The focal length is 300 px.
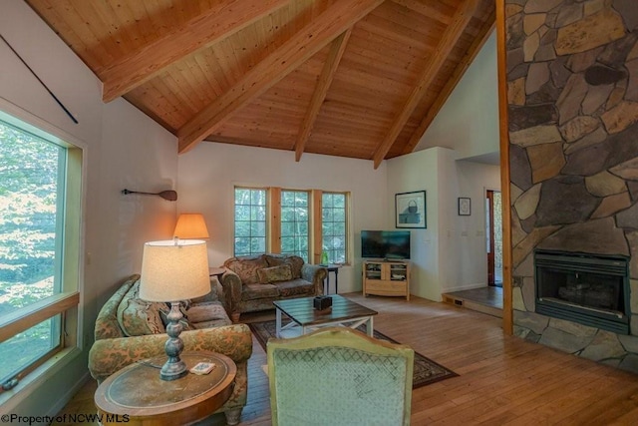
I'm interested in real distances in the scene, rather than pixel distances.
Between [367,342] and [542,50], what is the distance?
13.8 feet

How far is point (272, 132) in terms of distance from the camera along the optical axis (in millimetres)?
5363

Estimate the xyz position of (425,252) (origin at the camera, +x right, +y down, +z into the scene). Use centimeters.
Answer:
(199, 75, 562)

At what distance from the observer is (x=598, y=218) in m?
3.07

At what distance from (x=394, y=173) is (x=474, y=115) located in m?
1.85

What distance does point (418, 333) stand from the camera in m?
3.81

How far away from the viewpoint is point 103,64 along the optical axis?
273 centimetres

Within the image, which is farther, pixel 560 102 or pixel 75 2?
pixel 560 102

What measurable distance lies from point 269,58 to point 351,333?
3681 millimetres

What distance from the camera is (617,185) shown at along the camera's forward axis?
116 inches

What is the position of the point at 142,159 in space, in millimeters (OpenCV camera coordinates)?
(-2231, -679, 3781)

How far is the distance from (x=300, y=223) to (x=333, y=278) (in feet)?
4.15

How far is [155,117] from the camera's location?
4.07 meters

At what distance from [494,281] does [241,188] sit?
545cm

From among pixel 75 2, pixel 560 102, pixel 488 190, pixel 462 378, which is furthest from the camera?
pixel 488 190

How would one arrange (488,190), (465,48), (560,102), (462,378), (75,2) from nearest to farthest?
(75,2) < (462,378) < (560,102) < (465,48) < (488,190)

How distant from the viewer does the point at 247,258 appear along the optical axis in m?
5.00

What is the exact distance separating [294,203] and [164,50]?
3550mm

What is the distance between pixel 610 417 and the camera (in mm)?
2164

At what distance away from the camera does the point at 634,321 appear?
9.27 ft

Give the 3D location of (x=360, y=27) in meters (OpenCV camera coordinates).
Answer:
(0.58, -2.62, 4.24)

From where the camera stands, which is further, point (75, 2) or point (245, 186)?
point (245, 186)

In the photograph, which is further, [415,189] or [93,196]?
[415,189]
